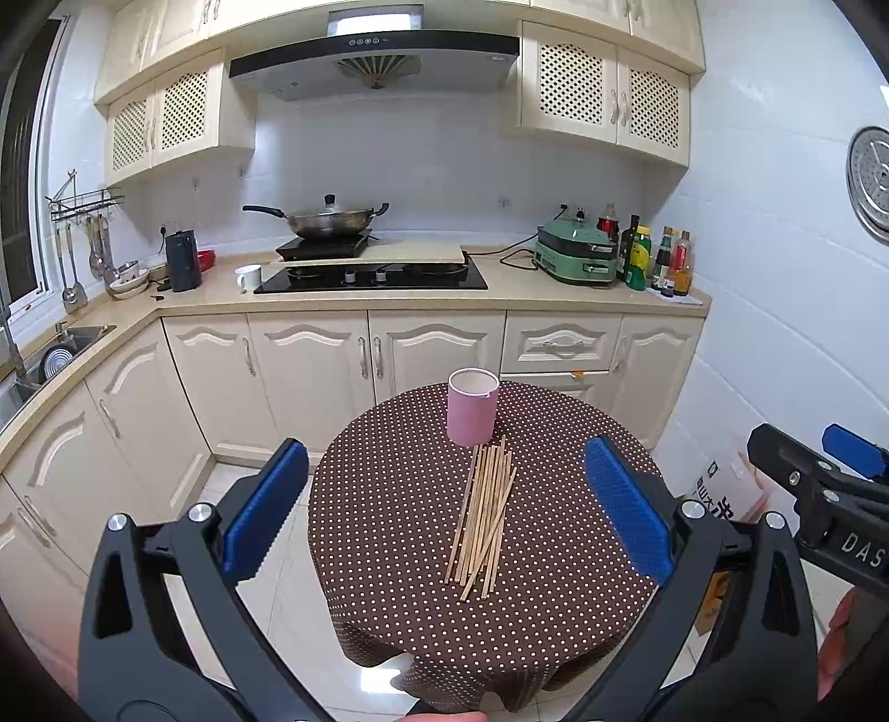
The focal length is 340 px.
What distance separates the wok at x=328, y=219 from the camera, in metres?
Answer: 1.035 metres
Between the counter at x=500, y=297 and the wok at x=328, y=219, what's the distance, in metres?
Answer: 0.613 metres
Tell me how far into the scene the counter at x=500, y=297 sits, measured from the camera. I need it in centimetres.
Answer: 99.1 centimetres
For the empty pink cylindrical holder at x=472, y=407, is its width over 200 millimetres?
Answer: no
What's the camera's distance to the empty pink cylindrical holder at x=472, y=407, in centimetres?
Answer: 53.3 centimetres
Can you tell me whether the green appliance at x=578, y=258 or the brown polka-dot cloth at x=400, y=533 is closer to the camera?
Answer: the brown polka-dot cloth
